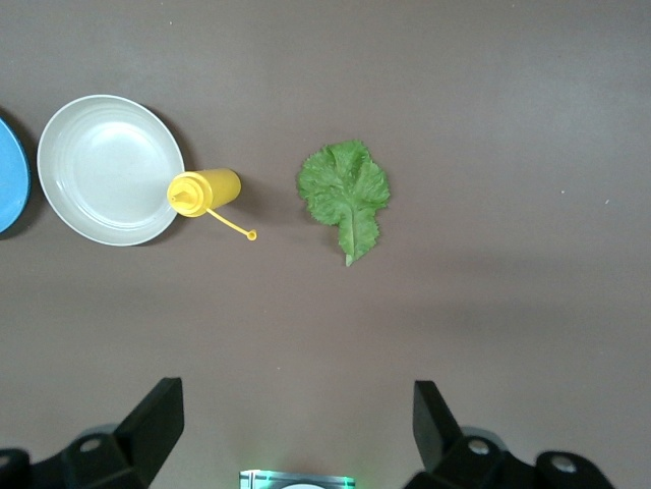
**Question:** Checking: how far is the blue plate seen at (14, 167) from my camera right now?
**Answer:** 20.9 in.

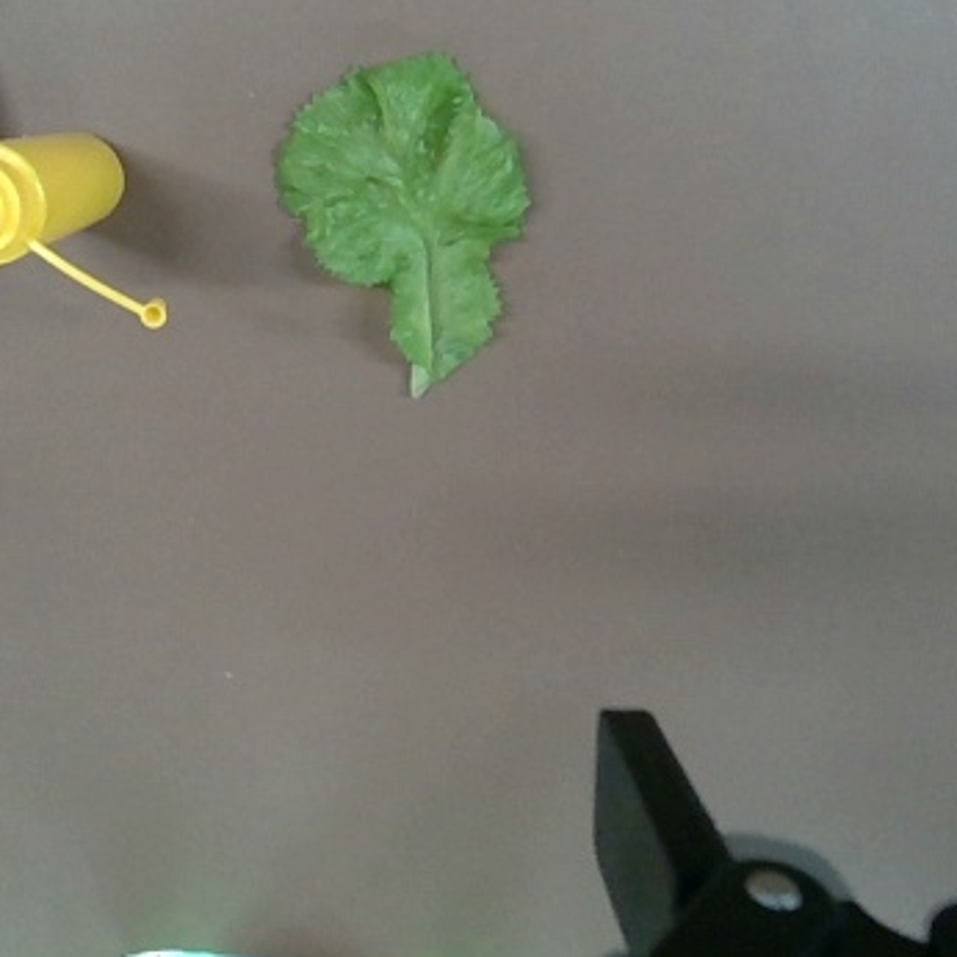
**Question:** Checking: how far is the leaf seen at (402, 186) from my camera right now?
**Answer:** 20.6 in.

